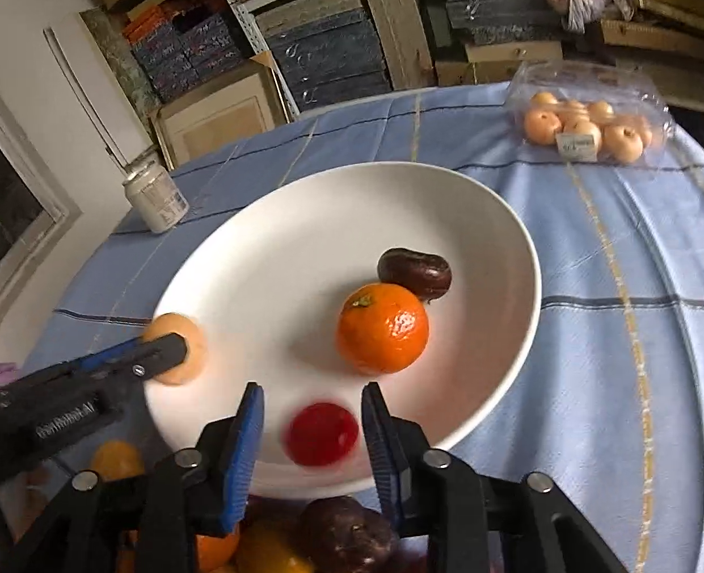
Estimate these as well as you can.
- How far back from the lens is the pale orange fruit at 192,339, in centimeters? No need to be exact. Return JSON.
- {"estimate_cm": 19}
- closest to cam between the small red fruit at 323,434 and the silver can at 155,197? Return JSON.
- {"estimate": "small red fruit"}
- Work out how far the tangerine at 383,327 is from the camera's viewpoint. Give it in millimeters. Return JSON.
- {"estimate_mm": 157}
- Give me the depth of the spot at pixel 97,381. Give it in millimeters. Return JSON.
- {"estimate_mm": 101}
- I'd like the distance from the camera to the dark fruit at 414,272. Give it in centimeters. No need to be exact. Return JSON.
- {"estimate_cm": 18}
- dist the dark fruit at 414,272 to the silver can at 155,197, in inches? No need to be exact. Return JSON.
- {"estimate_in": 14}
